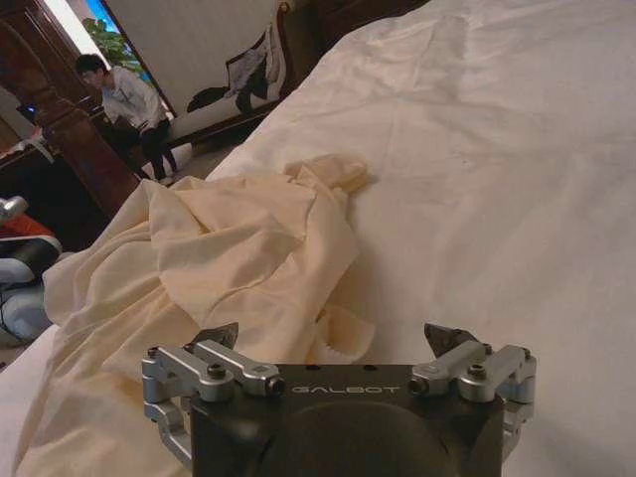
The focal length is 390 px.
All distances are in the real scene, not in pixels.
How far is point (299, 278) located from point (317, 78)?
3.294 ft

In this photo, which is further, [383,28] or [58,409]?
[383,28]

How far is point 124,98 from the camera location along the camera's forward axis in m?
3.468

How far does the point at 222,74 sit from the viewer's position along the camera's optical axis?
155.37 inches

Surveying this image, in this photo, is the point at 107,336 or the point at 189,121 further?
the point at 189,121

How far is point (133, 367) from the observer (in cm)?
27.7

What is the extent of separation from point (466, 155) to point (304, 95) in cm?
66.7

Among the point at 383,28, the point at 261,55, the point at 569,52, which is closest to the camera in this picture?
the point at 569,52

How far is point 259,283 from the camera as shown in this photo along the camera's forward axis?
29.6cm

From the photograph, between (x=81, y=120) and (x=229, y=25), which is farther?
(x=229, y=25)

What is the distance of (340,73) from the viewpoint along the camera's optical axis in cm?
104.9

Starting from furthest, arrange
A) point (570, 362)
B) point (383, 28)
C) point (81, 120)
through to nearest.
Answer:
point (383, 28), point (81, 120), point (570, 362)

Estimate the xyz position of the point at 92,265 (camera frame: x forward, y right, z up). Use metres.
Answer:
(0.386, -0.220, -0.025)

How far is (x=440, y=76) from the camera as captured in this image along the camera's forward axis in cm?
65.0

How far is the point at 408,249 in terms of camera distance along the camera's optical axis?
338mm

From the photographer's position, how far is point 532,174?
1.174 ft

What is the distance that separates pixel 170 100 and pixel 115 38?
0.931 m

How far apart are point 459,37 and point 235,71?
3300 millimetres

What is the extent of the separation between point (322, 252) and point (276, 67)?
301.1 cm

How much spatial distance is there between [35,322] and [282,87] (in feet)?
7.443

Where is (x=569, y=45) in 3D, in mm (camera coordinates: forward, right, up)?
(520, 346, 264)

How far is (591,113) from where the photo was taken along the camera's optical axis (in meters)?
0.397

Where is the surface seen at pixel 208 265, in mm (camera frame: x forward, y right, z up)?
(322, -87, -21)
